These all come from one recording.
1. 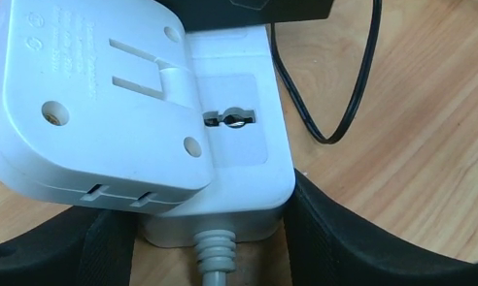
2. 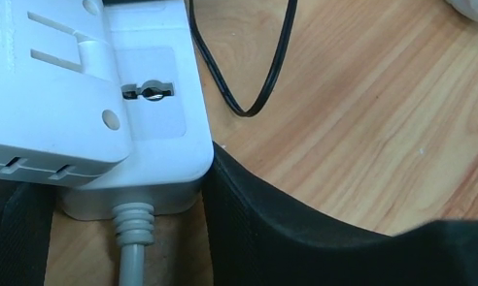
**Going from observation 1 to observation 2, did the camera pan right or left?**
right

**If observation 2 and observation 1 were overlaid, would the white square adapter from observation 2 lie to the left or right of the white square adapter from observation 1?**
left

